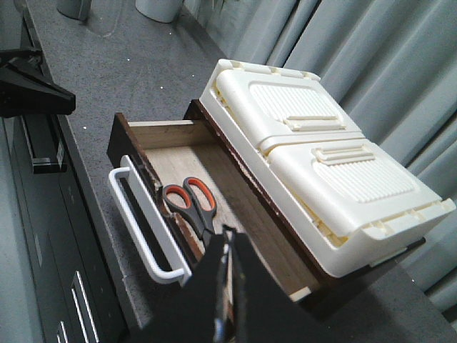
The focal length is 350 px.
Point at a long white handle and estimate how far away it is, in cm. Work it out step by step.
Position in the image: (181, 273)
Endpoints: (130, 232), (160, 216)
Size in pixels = √((160 − 130)² + (232 − 216)²) = 34 px
Physical size ≈ 3.8 cm
Distance from the camera = focal length × physical size ÷ size in pixels = 350 × 3.8 ÷ 34 = 39.1 cm
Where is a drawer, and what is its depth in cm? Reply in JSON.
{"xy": [167, 151], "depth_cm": 56.2}
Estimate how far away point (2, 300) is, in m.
1.185
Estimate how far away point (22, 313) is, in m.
1.179
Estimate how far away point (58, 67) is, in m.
0.816
